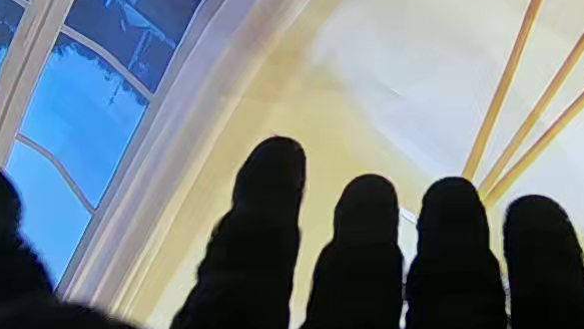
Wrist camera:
For this image, determine the depth of the spot at pixel <79, 188>. Measure in mm. -> 914 mm.
Which one's nearer, the spot at pixel <315, 26> or the spot at pixel <0, 76>? -> The spot at pixel <315, 26> is closer to the camera.
Quick check: how far is the spot at pixel <0, 76> from the spot at pixel <160, 136> (mm)? -> I get 354 mm.
Judging from the image, how far is the spot at pixel <205, 40> from the spot at pixel <79, 188> (mm)? -> approx 334 mm
Taking depth into account, what's the distance between the spot at pixel <315, 26> and the spot at pixel <144, 280> (mm)? -> They're about 465 mm apart.
At what distance from the camera does the spot at pixel <205, 40> appear (mm)? -> Roughly 790 mm from the viewpoint.
